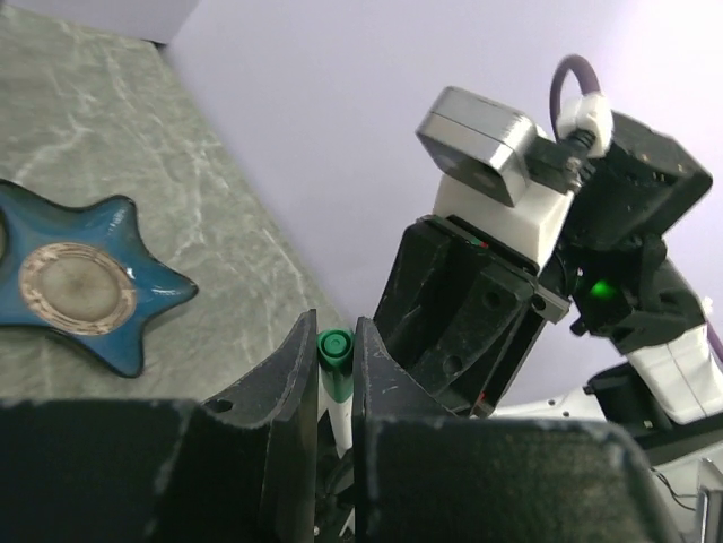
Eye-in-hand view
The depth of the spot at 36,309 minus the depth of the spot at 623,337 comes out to 0.116 meters.
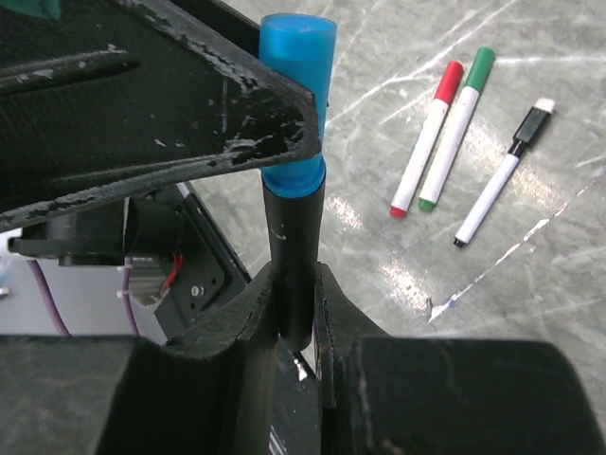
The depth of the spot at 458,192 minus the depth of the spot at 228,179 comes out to -0.122 meters.
